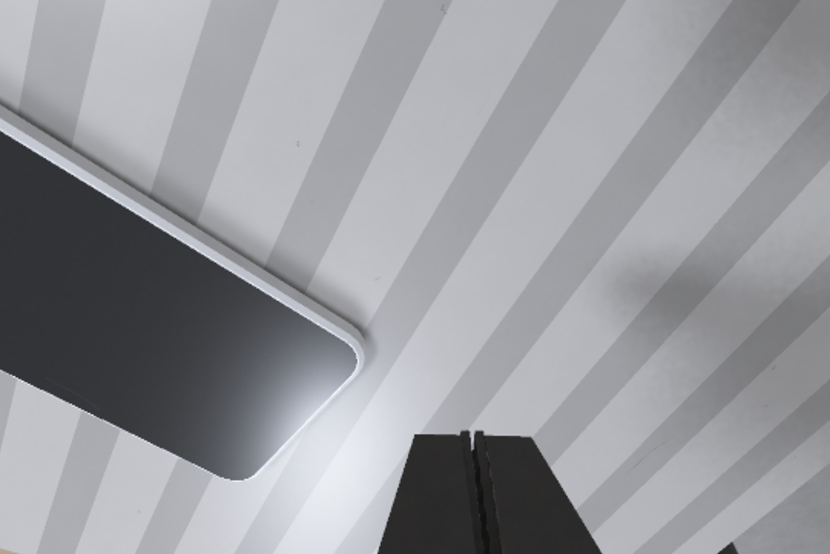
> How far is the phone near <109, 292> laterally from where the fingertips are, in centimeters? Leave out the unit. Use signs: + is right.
-9.2
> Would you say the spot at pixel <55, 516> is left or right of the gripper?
left
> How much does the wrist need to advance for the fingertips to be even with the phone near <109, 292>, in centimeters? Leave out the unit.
8.1
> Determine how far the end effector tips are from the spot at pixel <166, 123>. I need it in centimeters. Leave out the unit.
11.5
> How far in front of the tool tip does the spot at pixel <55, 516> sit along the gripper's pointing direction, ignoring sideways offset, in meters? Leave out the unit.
0.096
